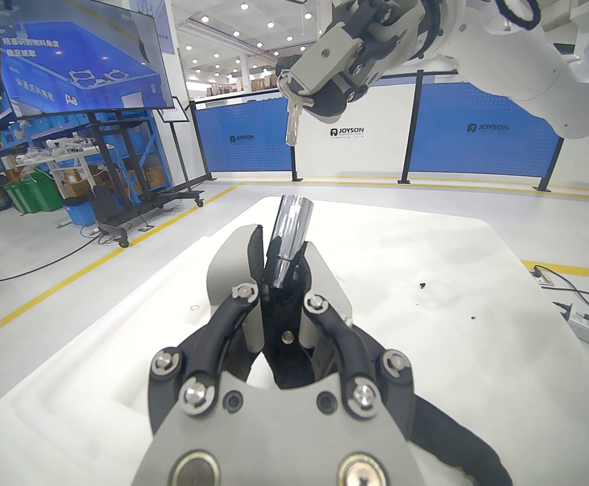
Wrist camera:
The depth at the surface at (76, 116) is 2.29 m.
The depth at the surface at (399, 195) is 2.42 m.
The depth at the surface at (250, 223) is 0.54 m.
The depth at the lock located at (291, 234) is 0.12 m.
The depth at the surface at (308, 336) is 0.09 m.
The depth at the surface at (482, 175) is 2.42 m.
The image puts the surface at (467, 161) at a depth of 2.41 m.
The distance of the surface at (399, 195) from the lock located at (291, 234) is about 2.70 m.
